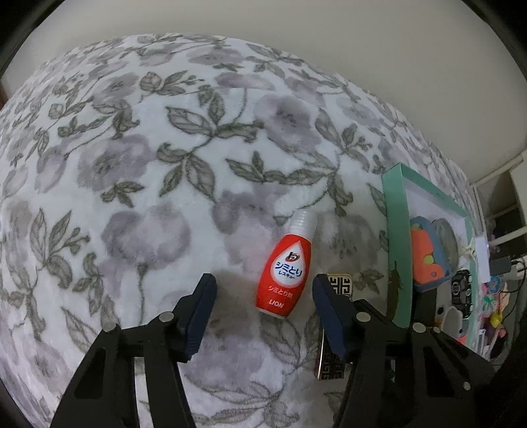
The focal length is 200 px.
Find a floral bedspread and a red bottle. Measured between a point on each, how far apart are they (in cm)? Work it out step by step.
Floral bedspread: at (156, 161), depth ≈ 13.7 cm
Red bottle: at (284, 275), depth ≈ 11.9 cm
Gap across the image ≈ 12.6 cm
Depth gap = 13.7 - 11.9 = 1.8 cm
Distance = √(gap across the image² + depth gap²) = √(12.6² + 1.8²) = 12.7 cm
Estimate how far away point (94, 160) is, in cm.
12.2
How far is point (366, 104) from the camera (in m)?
0.244
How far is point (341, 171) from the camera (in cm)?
18.1
